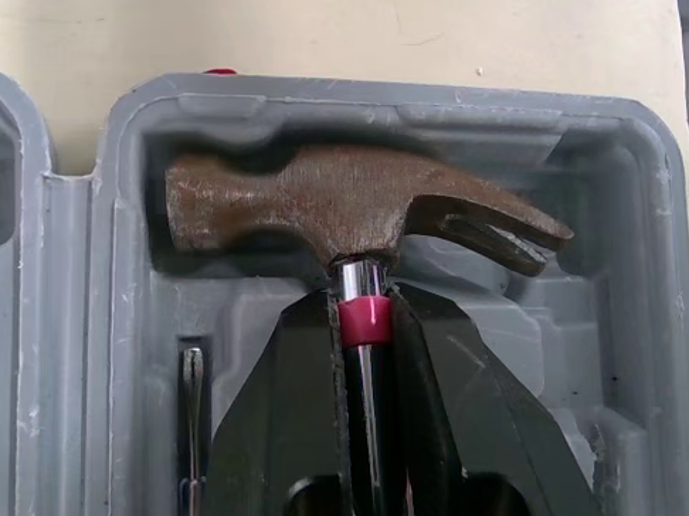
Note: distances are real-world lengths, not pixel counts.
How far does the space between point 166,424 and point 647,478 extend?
0.095 meters

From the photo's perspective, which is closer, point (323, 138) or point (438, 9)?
point (323, 138)

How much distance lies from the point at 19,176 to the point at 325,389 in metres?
0.065

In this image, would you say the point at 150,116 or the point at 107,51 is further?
the point at 107,51

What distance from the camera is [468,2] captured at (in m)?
0.136

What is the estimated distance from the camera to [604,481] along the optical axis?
0.118 m

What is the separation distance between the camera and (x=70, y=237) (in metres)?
0.095

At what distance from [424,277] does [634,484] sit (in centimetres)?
5.9

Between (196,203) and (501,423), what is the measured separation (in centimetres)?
6.3

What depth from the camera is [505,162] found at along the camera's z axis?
0.122 meters

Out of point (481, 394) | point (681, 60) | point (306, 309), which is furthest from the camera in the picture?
point (681, 60)

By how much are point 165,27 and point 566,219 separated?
3.88 inches

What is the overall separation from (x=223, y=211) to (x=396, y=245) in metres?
0.031

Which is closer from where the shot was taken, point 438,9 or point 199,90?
point 199,90

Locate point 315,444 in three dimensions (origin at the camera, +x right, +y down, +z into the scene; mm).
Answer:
(-3, 21, 63)

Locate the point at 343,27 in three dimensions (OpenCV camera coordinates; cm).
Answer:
(0.0, -5.4, 12.9)

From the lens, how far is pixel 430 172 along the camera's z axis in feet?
0.340

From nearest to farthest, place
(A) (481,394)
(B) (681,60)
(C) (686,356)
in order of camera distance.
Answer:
(A) (481,394) < (C) (686,356) < (B) (681,60)

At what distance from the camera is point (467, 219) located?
0.109 meters

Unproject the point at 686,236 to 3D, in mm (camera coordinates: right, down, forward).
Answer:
(70, -5, 118)

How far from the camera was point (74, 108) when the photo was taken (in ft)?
0.380

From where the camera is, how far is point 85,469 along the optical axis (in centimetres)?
9.1

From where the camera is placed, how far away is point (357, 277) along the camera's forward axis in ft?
0.315
